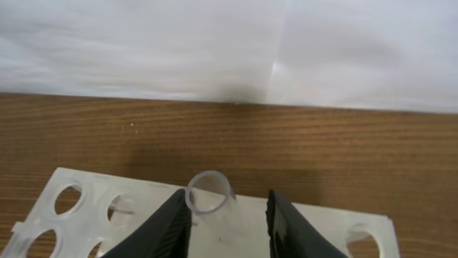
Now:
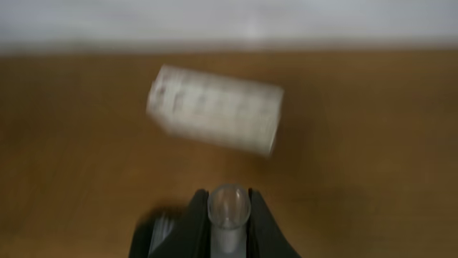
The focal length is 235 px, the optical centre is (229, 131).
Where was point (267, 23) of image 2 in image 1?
[313, 59]
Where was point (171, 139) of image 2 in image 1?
out of view
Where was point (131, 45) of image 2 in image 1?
[60, 81]
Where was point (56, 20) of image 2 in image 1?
out of view
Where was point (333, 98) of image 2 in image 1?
[434, 200]
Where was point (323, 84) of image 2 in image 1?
[407, 169]
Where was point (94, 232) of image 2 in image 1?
out of view
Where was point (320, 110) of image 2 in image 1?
[419, 226]
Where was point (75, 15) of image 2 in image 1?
out of view
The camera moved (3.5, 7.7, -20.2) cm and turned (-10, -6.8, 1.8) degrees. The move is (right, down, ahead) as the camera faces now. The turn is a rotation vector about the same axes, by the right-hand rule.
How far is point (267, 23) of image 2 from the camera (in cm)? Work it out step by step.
Match in image 1: (313, 59)
Lens distortion: small
Without the rotation = (313, 59) rotated by (10, 6.8, -1.8) degrees = (351, 2)
Disparity in x = 351 - 267 = 84 px
Pixels from centre = 351 - 229 = 122 px
Depth = (focal length * move right - pixels from centre * move ahead) / disparity = (235 * 3.5 - 122 * (-20.2)) / 84 = (822.5 - (-2464.4)) / 84 = 3286.9 / 84 = 39.1 cm
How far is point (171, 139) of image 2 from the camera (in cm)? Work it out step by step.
Match in image 1: out of view, so can't triangulate
Depth by eye ~ 40.7 cm
